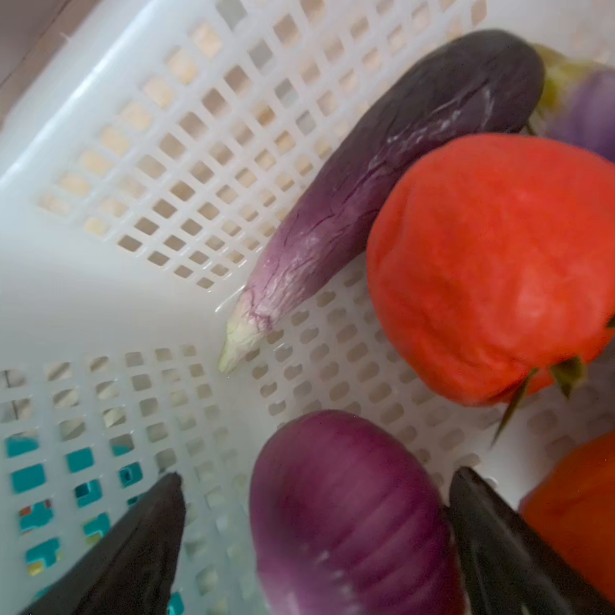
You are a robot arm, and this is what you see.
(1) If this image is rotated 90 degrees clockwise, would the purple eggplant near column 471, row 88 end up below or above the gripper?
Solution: below
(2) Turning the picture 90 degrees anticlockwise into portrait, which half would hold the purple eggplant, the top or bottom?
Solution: top
